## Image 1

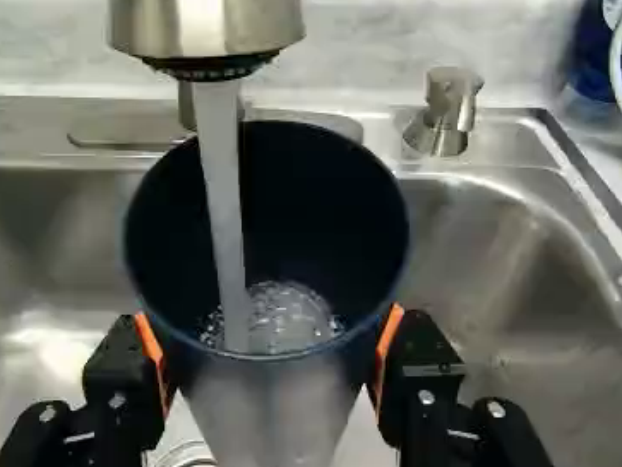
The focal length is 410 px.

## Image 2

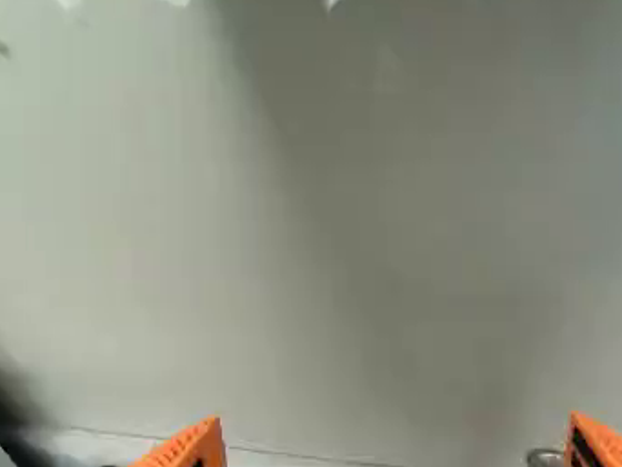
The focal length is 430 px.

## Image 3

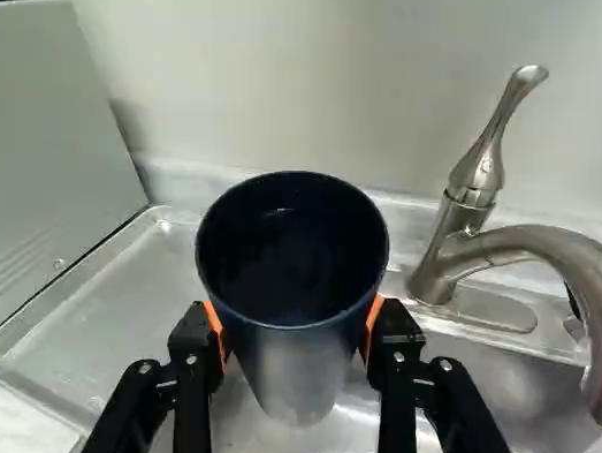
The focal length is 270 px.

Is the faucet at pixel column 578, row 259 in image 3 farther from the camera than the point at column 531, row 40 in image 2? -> Nope.
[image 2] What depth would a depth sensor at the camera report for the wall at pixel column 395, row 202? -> 28.6 centimetres.
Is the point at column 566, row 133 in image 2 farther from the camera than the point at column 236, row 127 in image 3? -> Nope.
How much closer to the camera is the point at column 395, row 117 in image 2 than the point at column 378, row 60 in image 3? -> 6.7 centimetres.
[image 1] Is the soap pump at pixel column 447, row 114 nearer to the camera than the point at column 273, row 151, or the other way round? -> The point at column 273, row 151.
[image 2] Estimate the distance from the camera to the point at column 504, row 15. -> 23.1 centimetres.
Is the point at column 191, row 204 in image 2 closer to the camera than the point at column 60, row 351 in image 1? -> Yep.
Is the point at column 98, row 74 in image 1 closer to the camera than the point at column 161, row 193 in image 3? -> Yep.
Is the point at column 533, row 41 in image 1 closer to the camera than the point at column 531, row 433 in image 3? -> Nope.
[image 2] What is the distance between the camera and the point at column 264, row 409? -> 40.4 centimetres.
